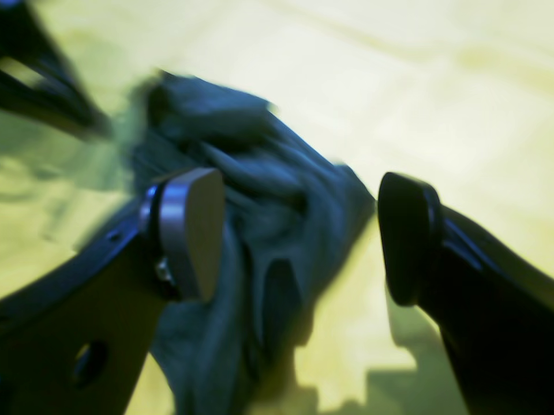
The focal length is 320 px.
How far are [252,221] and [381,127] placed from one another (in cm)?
14.0

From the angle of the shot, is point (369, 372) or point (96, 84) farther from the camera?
point (96, 84)

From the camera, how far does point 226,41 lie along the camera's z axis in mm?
333

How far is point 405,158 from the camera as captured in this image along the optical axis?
254 mm

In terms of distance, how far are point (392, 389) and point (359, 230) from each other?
110 mm

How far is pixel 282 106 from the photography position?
295mm

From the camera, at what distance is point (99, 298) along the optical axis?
0.07 meters

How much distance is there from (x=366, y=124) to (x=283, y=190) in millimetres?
108

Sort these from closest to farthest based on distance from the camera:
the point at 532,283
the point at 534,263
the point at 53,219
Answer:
the point at 532,283
the point at 534,263
the point at 53,219

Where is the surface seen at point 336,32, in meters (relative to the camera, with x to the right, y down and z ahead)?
(0.059, -0.171, 0.306)

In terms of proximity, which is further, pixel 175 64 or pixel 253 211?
pixel 175 64

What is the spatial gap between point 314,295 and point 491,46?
0.26 m

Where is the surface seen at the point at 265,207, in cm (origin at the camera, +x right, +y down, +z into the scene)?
(-0.7, 0.0, 22.0)

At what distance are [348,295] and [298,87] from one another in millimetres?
193

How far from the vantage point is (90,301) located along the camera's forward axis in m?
0.06

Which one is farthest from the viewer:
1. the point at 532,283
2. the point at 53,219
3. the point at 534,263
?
the point at 53,219

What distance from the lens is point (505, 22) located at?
0.27 meters

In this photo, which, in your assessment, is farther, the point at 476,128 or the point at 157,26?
the point at 157,26

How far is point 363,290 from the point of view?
229 mm

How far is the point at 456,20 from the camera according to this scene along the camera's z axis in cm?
28.0

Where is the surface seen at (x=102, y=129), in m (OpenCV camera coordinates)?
(-0.176, -0.079, 0.331)

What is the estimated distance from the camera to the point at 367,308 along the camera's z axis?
8.86 inches

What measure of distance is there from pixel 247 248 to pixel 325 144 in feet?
0.39
